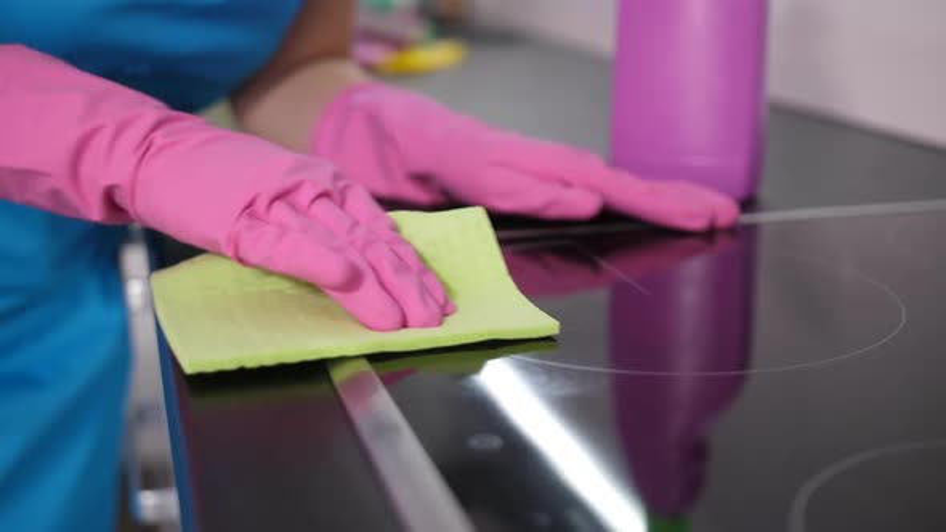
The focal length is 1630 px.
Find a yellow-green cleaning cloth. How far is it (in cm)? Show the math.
Pixel: (318, 326)
Edges: (161, 322), (513, 284)
Span in the image = √((513 − 161)² + (322 − 284)²) = 354 px
Real span ≈ 15.5 cm
Depth = focal length × real span / span in the image = 1630 × 15.5 / 354 = 71.4 cm
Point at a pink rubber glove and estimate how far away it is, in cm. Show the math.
Pixel: (491, 164)
Edges: (315, 128), (735, 221)
Span in the image = √((735 − 315)² + (221 − 128)²) = 430 px
Real span ≈ 23.7 cm
Depth = focal length × real span / span in the image = 1630 × 23.7 / 430 = 89.8 cm
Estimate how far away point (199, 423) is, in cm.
62.8
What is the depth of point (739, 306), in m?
0.745
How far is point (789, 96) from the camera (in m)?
1.166
